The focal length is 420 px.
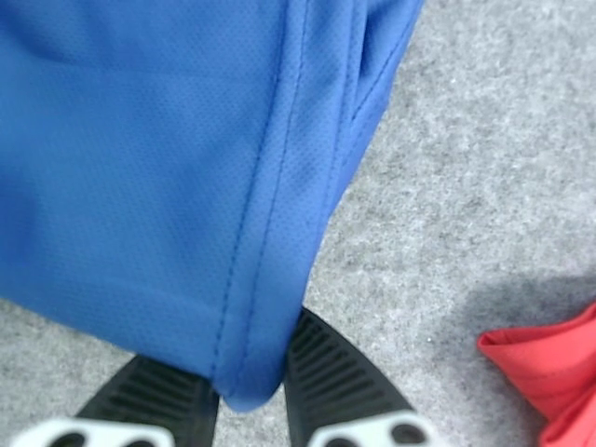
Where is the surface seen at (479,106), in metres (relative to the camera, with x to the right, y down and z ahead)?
(0.061, -0.036, 0.138)

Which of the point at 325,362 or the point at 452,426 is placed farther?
the point at 452,426

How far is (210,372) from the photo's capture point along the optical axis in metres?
0.09

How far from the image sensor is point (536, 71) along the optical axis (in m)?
0.14

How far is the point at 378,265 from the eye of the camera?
0.14 meters

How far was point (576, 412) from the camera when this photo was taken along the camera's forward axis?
0.12 meters

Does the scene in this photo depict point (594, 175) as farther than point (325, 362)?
Yes

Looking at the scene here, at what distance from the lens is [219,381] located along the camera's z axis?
0.312ft

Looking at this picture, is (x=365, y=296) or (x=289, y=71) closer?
(x=289, y=71)

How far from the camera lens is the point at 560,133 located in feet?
0.46

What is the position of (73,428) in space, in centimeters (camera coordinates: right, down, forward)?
(-3.7, 3.6, 7.2)

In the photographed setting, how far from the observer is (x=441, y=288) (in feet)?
0.48

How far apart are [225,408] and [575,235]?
0.443ft

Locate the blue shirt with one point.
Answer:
(168,167)

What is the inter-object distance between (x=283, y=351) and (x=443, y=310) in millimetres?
71

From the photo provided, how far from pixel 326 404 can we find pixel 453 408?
0.09m

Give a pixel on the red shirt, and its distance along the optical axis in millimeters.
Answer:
(548,363), 125 millimeters

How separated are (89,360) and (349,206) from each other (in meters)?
0.10

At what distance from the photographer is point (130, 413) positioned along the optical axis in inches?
3.12
